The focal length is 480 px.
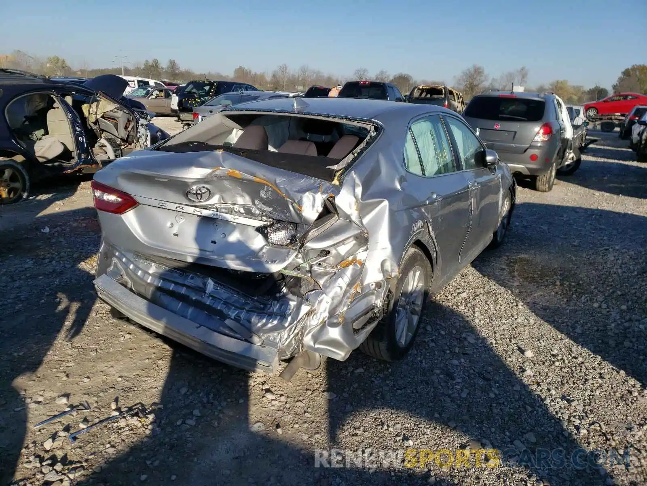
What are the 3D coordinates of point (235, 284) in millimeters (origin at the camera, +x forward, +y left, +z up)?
(2789, 515, -245)

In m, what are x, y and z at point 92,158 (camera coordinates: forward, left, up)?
(7.66, 3.72, 1.36)

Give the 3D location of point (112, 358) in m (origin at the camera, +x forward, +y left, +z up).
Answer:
(3.26, 1.44, -0.79)

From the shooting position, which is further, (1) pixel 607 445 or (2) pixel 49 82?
(2) pixel 49 82

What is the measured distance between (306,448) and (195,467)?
1.90 ft

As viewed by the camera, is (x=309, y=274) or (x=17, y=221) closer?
(x=309, y=274)

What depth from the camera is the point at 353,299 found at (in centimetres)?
268

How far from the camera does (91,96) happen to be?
8.09 m

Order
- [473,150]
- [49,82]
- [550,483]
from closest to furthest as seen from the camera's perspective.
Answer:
1. [550,483]
2. [473,150]
3. [49,82]

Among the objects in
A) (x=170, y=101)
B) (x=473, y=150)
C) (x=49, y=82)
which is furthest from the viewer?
(x=170, y=101)

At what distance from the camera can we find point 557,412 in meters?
2.99

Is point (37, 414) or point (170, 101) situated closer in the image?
point (37, 414)

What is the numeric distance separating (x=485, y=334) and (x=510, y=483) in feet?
5.22

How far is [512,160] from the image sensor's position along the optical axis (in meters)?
9.02

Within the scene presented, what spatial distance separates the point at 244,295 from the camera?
274cm

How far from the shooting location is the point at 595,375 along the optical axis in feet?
11.2

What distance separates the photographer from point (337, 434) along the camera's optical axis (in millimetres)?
2689

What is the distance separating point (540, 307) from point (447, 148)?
1.76m

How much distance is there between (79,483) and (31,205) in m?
5.69

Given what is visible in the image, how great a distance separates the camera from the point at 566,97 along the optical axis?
2315 inches

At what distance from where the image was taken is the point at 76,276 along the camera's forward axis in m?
4.46

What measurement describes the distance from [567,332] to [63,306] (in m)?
4.19

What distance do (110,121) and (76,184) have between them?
1308mm
